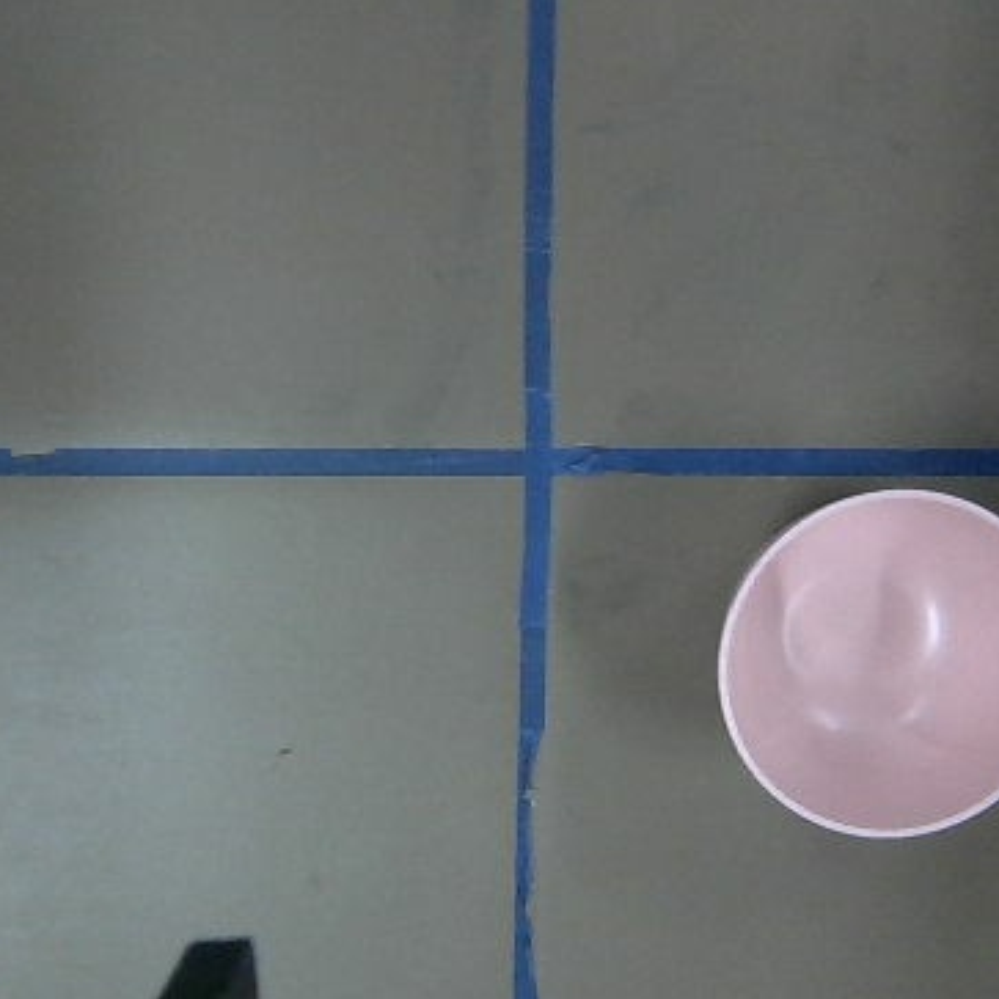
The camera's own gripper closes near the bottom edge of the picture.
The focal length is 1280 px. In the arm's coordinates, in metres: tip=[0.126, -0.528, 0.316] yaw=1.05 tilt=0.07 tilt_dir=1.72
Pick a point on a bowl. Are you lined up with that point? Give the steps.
Bowl: pixel (898, 634)
Going straight down, the gripper lands at: (541, 606)
Error right in the image ≈ 0.133 m
Error up in the image ≈ -0.013 m
Image right, in the arm's axes = (cos(yaw), sin(yaw)) = (cos(1.05), sin(1.05)) = (0.498, 0.867)
Image up, in the arm's axes = (-sin(yaw), cos(yaw)) = (-0.867, 0.498)
Move = error right · image right + error up · image up = 0.133 · (0.498, 0.867) + (-0.013) · (-0.867, 0.498) = (0.078, 0.109) m
New position = tip + move = (0.126, -0.528) + (0.078, 0.109) = (0.204, -0.419) m
Distance to move = √(0.078² + 0.109²) = 0.134 m
Lined up (within 0.02 m)? 0.134 ≥ 0.02, so no
